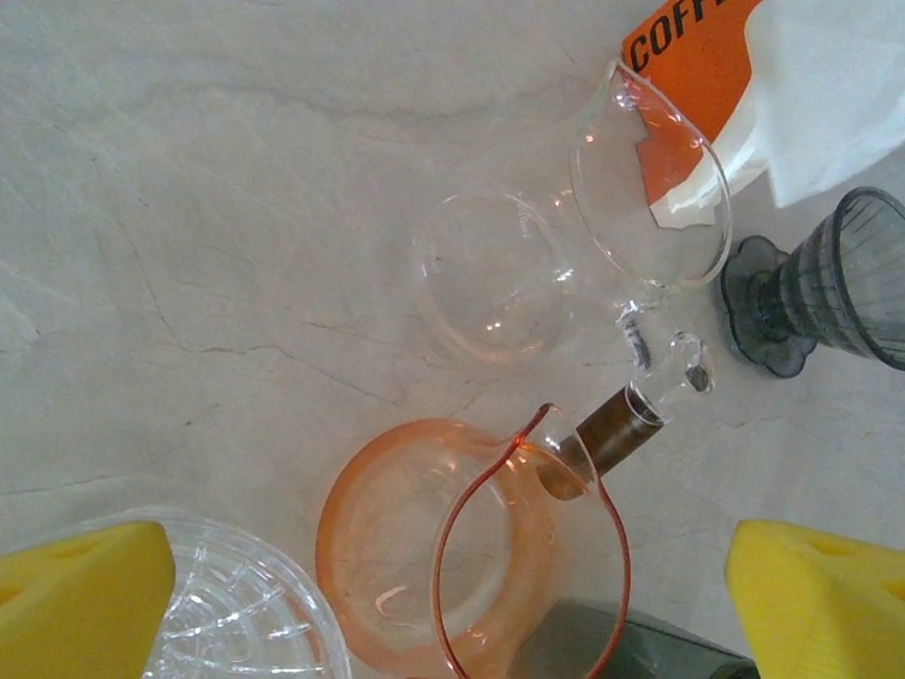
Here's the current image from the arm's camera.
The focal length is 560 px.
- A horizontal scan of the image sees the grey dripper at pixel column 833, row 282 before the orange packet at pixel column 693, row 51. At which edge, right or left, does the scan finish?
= left
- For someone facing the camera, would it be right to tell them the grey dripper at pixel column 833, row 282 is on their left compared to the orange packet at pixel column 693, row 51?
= yes
